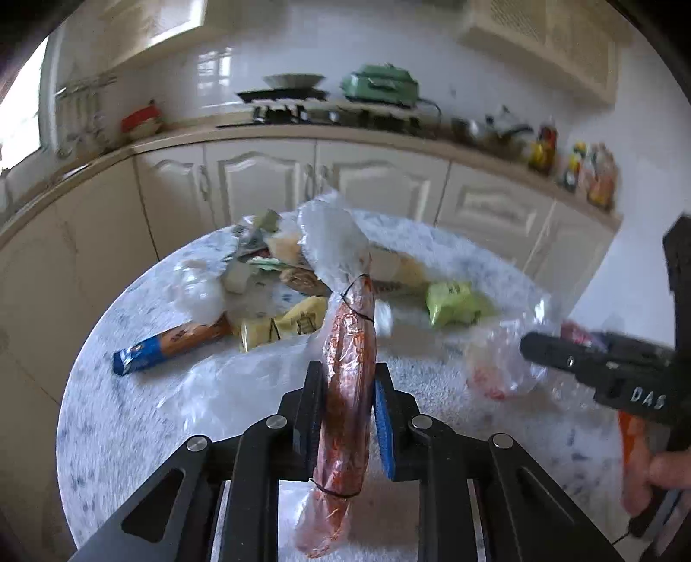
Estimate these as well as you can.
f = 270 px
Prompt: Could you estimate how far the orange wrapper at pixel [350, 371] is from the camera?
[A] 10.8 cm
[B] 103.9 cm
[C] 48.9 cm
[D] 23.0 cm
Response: [A]

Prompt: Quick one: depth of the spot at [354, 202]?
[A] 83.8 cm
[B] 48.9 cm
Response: [A]

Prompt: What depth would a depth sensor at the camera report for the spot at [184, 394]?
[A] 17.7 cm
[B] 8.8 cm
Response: [A]

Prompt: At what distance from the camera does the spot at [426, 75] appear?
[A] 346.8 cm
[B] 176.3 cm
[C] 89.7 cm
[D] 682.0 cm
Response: [C]

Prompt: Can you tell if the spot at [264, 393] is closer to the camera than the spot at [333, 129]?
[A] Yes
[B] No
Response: [A]

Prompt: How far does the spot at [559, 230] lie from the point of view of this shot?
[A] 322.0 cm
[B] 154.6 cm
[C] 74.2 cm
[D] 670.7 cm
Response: [C]

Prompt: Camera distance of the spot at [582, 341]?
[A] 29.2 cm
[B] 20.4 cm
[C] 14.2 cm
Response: [C]

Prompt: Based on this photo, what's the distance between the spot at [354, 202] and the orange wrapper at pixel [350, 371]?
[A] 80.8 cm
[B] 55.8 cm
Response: [A]

